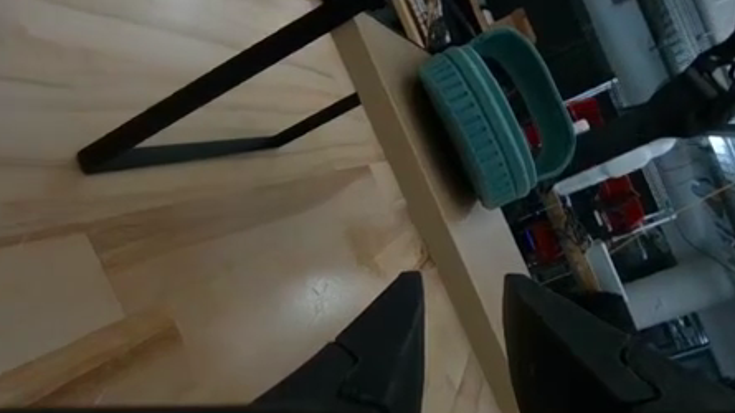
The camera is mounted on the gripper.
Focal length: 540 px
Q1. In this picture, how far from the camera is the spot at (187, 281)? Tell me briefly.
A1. That's 29.1 centimetres.

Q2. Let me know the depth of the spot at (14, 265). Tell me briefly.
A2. Approximately 21.4 centimetres.

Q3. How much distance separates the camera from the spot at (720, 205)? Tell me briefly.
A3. About 382.9 centimetres from the camera.

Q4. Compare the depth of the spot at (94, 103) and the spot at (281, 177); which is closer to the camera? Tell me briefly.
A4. The spot at (94, 103), by the look of it.

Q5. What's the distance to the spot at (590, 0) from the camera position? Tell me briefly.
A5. 407.4 centimetres or so.

